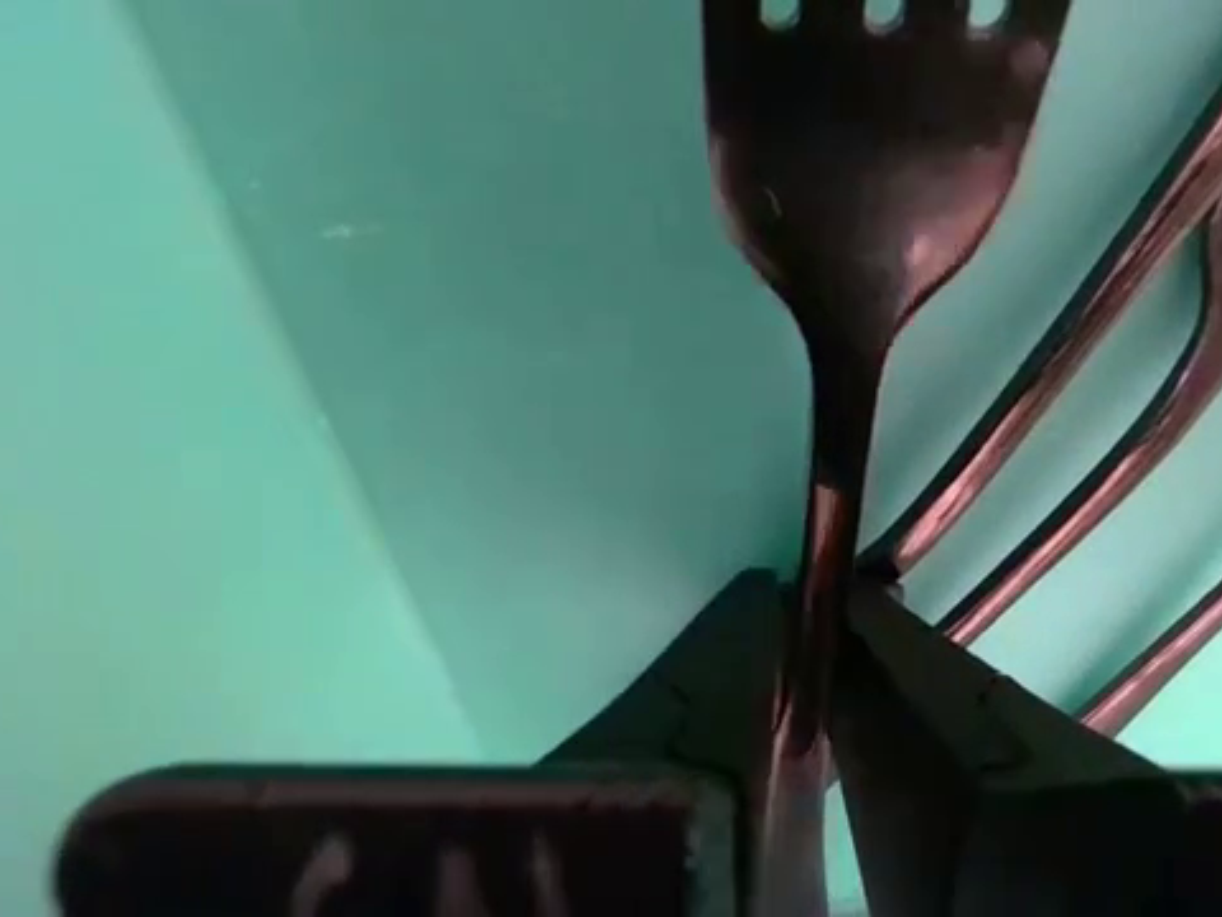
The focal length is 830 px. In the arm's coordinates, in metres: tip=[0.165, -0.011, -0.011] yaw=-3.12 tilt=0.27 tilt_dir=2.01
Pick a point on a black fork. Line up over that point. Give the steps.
Black fork: at (877, 154)
Going straight down, the gripper lands at: (802, 604)
Offset right in the image: about 0.001 m
Offset up in the image: about 0.060 m
Image right, in the arm's axes = (cos(yaw), sin(yaw)) = (cos(-3.12), sin(-3.12)) = (-1.000, -0.022)
Image up, in the arm's axes = (-sin(yaw), cos(yaw)) = (0.022, -1.000)
Move = offset right * image right + offset up * image up = 0.001 * (-1.000, -0.022) + 0.060 * (0.022, -1.000) = (0.000, -0.060) m
Target = tip + move = (0.165, -0.011) + (0.000, -0.060) = (0.165, -0.071) m
Length of the move = sqrt(0.000^2 + (-0.060)^2) = 0.060 m
Lined up before moving (within 0.02 m)? 0.060 >= 0.02, so no
